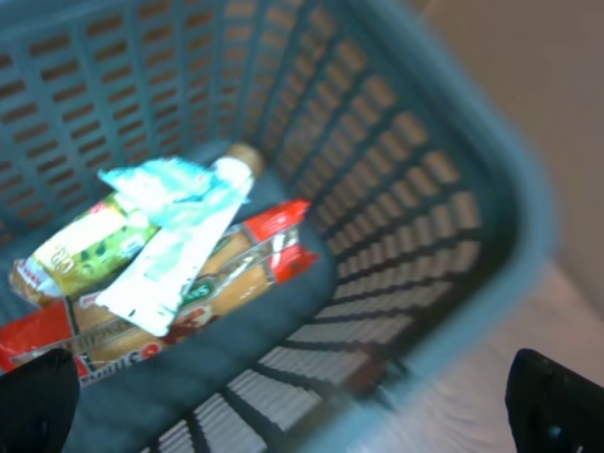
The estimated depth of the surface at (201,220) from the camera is 39.3 cm.
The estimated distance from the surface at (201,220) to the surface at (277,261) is 8.4 cm.
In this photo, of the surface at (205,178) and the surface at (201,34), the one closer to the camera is the surface at (201,34).
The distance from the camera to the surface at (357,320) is 31.1 cm.
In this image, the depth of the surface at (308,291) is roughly 44.9 cm.
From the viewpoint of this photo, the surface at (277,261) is 40.8 cm away.
